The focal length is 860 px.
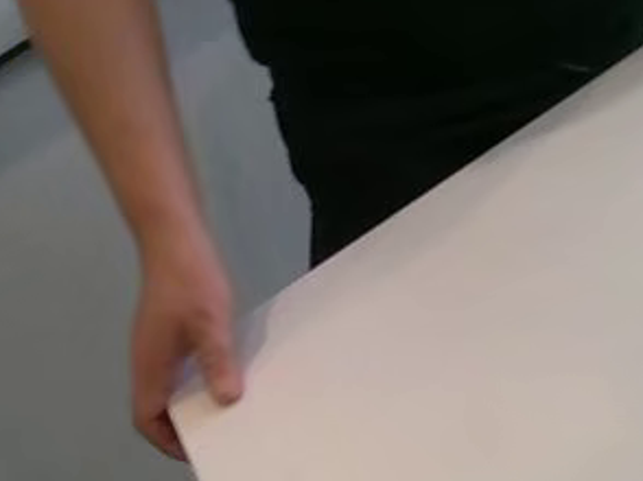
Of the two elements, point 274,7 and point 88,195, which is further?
point 88,195

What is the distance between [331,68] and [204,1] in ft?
2.364

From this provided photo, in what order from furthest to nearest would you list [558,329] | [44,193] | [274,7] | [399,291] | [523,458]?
[44,193]
[274,7]
[399,291]
[558,329]
[523,458]

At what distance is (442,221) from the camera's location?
56.5cm

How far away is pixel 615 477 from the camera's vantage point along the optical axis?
0.992ft

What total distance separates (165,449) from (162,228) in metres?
0.142

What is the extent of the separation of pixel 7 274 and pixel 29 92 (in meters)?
0.268

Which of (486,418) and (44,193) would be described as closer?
(486,418)

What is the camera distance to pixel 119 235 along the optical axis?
52.15 inches

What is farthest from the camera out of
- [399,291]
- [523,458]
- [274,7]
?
[274,7]

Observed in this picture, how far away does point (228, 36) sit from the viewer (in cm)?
133.6

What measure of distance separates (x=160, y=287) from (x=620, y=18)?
405mm

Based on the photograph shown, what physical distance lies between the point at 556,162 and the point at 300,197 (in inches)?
35.32

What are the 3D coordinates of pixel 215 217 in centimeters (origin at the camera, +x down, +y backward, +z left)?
(-3.5, -139.0, 17.1)

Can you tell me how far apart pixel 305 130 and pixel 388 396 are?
31.9 cm

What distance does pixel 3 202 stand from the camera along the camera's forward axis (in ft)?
4.111

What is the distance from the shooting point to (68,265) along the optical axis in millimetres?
1308

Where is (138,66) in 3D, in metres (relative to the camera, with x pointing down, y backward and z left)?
(-0.110, -0.560, 0.117)

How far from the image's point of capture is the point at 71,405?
1359mm

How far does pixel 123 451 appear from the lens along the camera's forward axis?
140.9 cm

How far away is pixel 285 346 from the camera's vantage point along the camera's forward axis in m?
0.522

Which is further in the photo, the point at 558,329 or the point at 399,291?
the point at 399,291

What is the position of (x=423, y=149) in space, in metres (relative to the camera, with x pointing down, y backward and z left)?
(-0.067, -0.660, -0.077)
